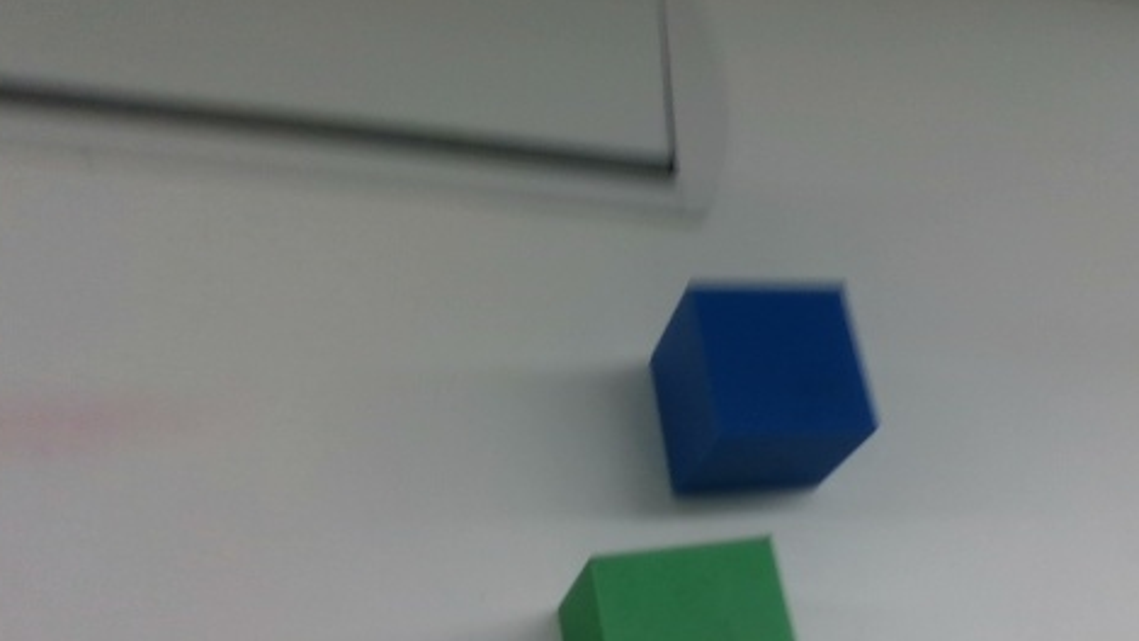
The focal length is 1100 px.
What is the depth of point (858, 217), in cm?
38.0
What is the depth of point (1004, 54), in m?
0.42
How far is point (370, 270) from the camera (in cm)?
33.0
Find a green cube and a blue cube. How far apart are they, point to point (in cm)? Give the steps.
Green cube: pixel (678, 632), depth ≈ 26.9 cm
Blue cube: pixel (758, 372), depth ≈ 29.6 cm
Offset across the image ≈ 6.8 cm
Depth offset = 29.6 − 26.9 = 2.7 cm
Total distance = √(offset across the image² + depth offset²) = √(6.8² + 2.7²) = 7.3 cm
